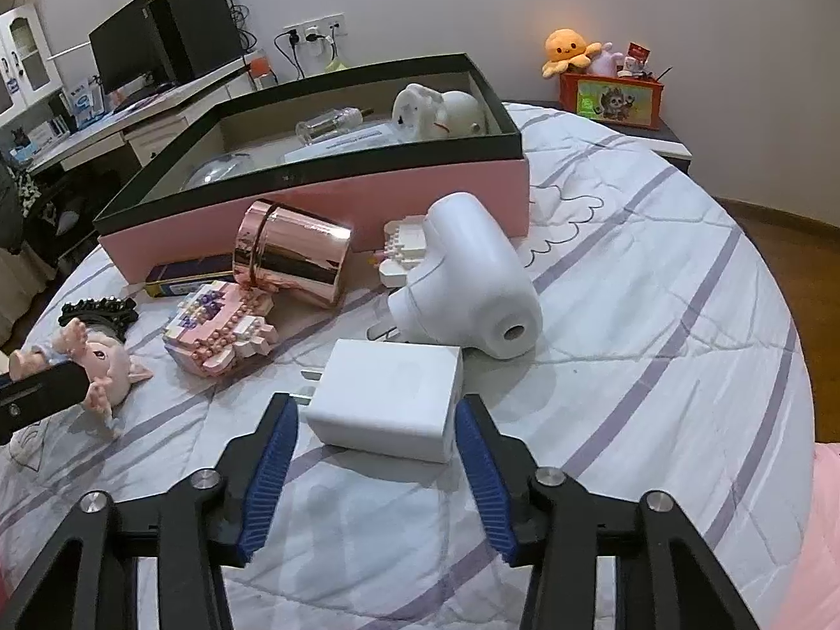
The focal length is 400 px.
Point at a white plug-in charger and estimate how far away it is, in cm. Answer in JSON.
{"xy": [389, 401], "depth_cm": 12.8}
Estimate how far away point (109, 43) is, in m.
1.165
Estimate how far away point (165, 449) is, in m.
0.151
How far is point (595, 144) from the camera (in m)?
0.258
